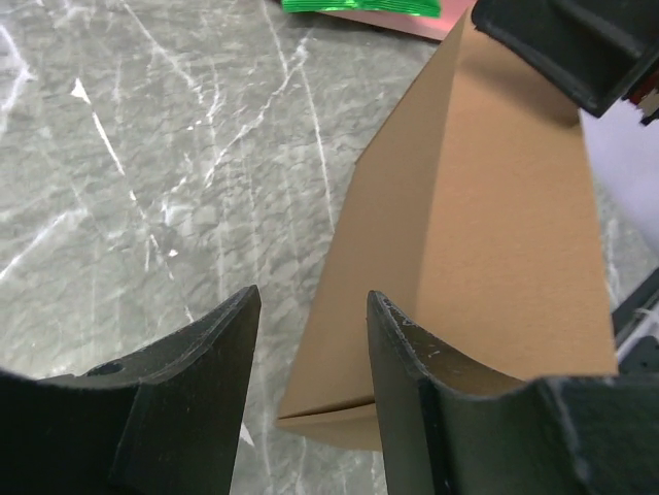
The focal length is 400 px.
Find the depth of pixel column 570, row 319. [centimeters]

16

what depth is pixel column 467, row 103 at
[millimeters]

205

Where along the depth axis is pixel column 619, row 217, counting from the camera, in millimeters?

567

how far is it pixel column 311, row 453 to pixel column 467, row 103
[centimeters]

25

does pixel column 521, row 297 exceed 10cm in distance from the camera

yes

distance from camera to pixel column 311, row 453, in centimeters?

29

